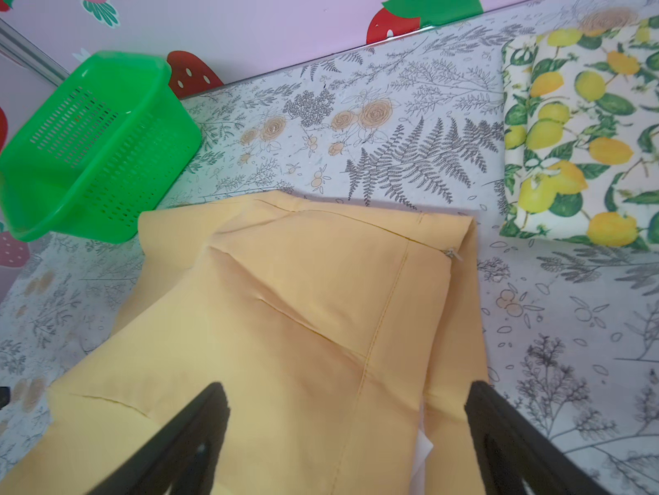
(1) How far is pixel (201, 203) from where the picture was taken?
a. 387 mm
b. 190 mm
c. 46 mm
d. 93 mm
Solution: a. 387 mm
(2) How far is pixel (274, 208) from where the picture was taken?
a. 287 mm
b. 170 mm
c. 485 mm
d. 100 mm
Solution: a. 287 mm
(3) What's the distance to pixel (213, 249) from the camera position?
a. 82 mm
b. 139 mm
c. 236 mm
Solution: c. 236 mm
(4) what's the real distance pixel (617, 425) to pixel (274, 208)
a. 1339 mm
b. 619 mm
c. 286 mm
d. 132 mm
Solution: c. 286 mm
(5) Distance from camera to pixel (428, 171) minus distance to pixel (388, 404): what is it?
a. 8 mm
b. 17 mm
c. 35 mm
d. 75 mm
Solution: d. 75 mm
